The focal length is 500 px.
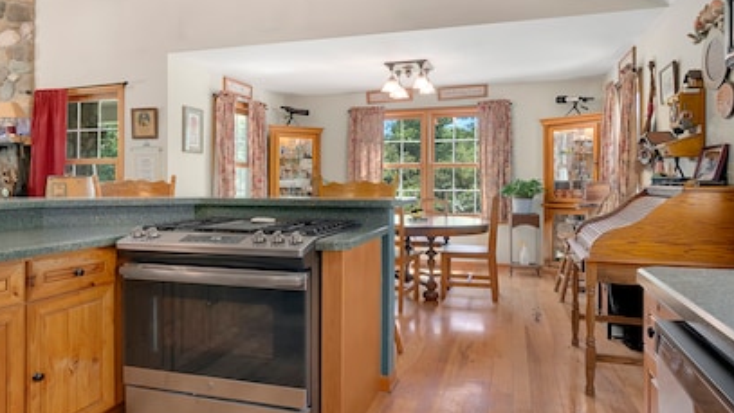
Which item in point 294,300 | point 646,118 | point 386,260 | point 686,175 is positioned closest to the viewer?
point 294,300

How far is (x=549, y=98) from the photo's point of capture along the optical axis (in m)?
6.02

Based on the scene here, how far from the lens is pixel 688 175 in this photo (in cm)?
308

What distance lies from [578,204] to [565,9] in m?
2.70

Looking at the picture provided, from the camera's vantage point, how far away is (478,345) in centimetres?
340

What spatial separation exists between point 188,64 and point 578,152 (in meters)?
4.45

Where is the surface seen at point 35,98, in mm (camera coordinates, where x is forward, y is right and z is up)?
(4830, -3355, 1098)

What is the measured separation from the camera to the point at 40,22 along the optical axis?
15.8ft

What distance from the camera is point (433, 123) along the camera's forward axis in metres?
6.59

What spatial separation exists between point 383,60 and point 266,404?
362 centimetres

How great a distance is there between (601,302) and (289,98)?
15.5ft

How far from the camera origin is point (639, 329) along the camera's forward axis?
321 centimetres

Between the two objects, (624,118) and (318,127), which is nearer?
(624,118)

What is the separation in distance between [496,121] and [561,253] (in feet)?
5.66

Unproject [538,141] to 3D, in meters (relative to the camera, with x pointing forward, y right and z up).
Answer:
(6.10, 2.09, 0.81)

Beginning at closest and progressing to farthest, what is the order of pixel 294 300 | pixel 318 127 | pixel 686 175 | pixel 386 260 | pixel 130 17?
1. pixel 294 300
2. pixel 386 260
3. pixel 686 175
4. pixel 130 17
5. pixel 318 127

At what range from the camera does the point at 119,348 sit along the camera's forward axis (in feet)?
7.33

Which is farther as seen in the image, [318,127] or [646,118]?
[318,127]

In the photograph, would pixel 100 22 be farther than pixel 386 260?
Yes

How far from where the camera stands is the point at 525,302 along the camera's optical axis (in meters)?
4.57

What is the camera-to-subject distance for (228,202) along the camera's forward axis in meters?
2.79

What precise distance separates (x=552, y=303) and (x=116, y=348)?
3593mm

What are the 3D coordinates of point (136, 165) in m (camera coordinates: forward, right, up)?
(4.62, -2.20, 0.40)
